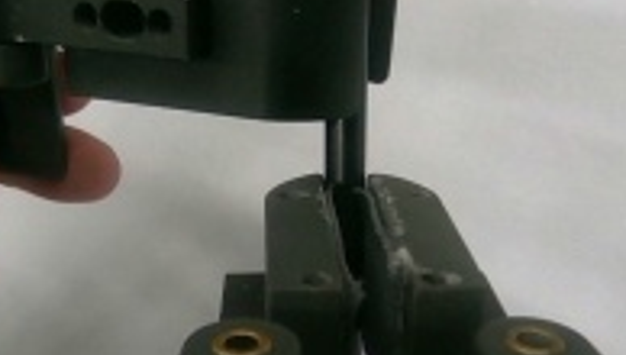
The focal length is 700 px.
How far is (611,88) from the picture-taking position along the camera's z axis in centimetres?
18.3

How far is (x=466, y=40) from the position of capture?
0.218 m

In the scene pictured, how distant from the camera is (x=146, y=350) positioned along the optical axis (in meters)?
0.230

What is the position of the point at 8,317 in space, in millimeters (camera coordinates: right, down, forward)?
(-127, 58, 285)

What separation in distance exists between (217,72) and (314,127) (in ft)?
0.485

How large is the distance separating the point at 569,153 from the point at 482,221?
0.089 feet

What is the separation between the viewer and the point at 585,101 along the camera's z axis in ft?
0.607

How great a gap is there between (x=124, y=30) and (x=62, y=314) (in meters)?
0.201

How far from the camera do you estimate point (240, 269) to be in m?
0.224

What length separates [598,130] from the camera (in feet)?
0.588

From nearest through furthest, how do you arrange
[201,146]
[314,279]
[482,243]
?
[314,279] → [482,243] → [201,146]

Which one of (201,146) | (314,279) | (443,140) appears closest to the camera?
(314,279)

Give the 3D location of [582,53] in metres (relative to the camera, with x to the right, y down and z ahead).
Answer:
(0.072, -0.033, 0.193)

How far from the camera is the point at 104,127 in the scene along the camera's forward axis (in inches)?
12.22

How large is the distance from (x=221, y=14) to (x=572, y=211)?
0.380 feet

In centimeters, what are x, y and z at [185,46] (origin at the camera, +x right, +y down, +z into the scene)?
(-1.5, -1.6, 8.7)

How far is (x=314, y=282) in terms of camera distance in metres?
0.079

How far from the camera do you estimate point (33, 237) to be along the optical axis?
0.302 metres

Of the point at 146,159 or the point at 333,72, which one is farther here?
the point at 146,159

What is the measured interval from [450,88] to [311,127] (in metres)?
0.049

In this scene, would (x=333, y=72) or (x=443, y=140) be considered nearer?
(x=333, y=72)
